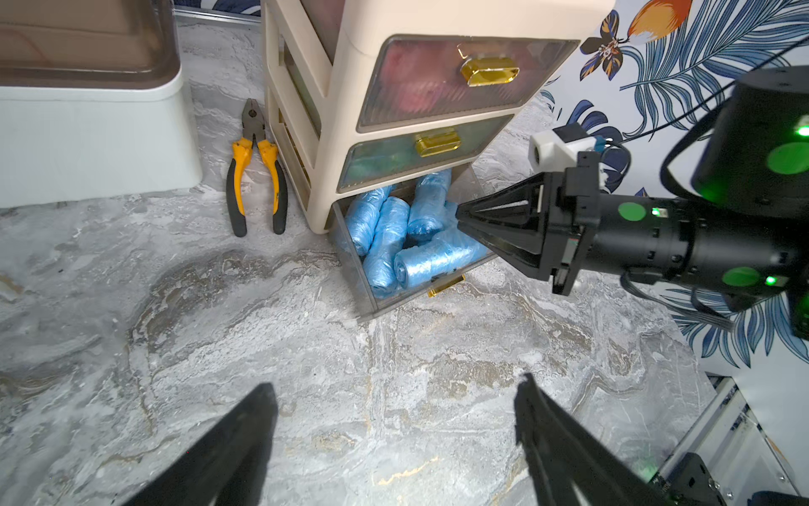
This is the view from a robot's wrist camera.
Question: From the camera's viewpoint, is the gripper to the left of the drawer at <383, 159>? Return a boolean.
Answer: false

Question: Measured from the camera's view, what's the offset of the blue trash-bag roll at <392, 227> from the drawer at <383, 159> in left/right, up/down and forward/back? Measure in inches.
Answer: 0.2 right, then 2.0 down, then 2.8 forward

